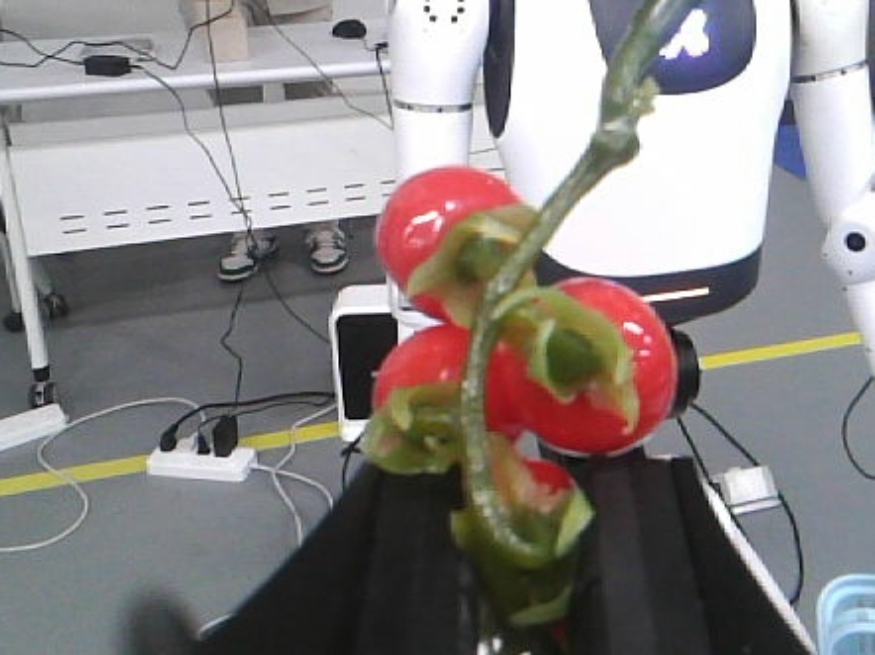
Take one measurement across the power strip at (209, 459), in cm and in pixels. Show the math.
Actual span ≈ 22.3 cm
Edges: (149, 455), (250, 463)
Span in the image = √((250 − 149)² + (463 − 455)²) = 101 px
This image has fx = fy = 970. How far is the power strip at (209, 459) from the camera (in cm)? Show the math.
Distance = focal length × actual span ÷ span in the image = 970 × 22.3 ÷ 101 = 214.2 cm
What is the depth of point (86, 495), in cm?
209.7
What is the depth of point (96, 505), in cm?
206.8
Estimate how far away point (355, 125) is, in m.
2.481
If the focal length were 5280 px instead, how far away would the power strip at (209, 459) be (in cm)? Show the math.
Distance = focal length × actual span ÷ span in the image = 5280 × 22.3 ÷ 101 = 1165.8 cm
